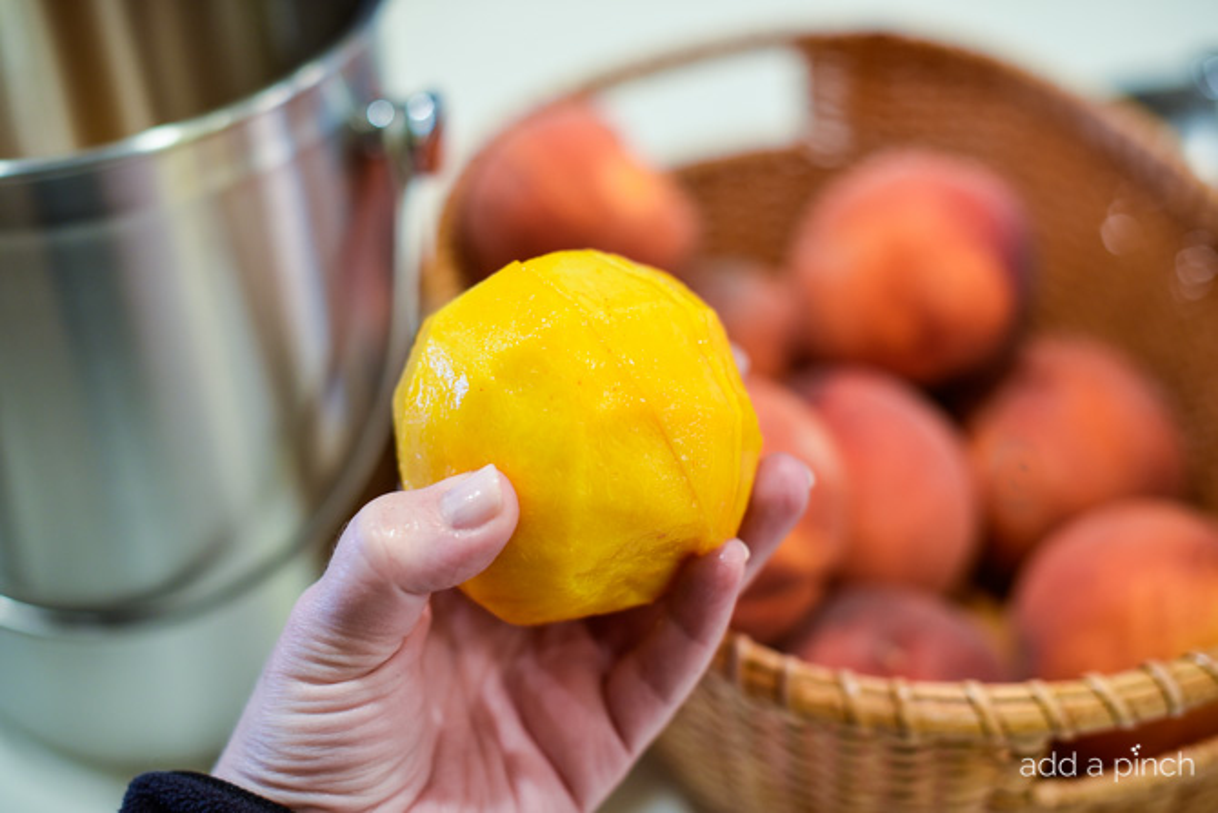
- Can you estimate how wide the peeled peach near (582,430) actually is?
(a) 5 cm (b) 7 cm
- b
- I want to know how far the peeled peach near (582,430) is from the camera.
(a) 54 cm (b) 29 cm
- b
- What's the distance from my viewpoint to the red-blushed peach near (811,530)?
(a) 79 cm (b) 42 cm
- b
